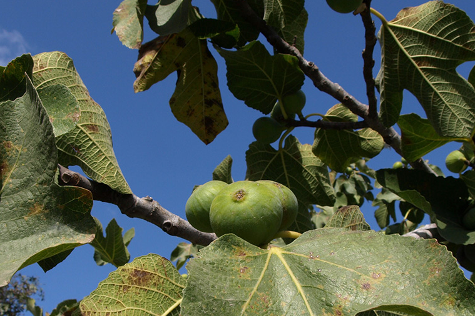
Input: How wide does the unripe fig located at (246, 212) measure?
Output: 1.6 in.
Input: How far from the camera would you say the unripe fig located at (246, 212) is?
Output: 12.8 in.
